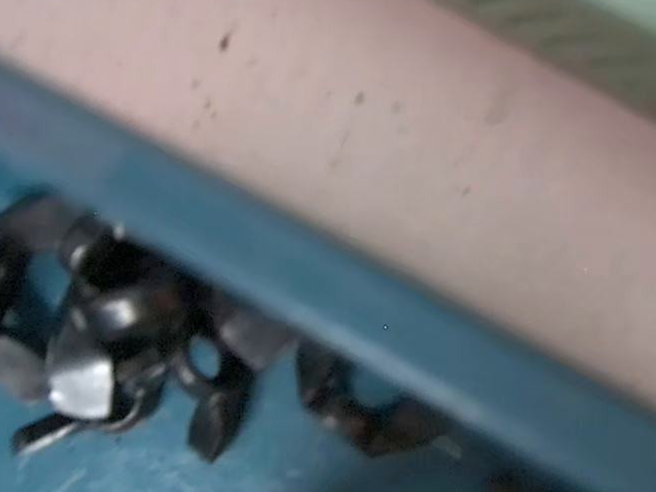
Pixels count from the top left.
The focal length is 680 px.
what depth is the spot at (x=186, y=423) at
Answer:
12 centimetres.
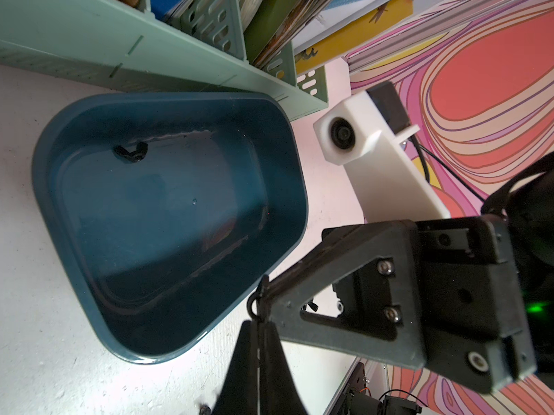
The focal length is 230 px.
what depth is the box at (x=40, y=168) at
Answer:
10 centimetres.
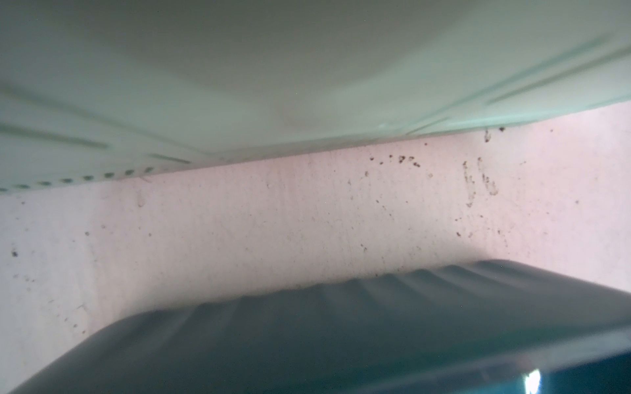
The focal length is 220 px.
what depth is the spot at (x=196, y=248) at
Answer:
9 centimetres.
